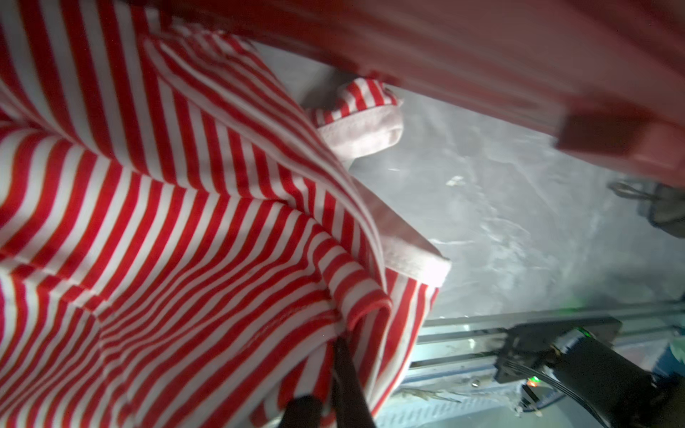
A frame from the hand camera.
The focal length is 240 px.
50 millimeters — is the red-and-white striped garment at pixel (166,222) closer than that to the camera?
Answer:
No
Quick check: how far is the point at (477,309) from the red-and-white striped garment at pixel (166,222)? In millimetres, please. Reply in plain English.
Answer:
The 3D distance between the point at (477,309) and the red-and-white striped garment at pixel (166,222) comes to 278 millimeters.
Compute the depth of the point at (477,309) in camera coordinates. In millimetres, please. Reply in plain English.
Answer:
The range from the camera to the point at (477,309) is 245 millimeters.
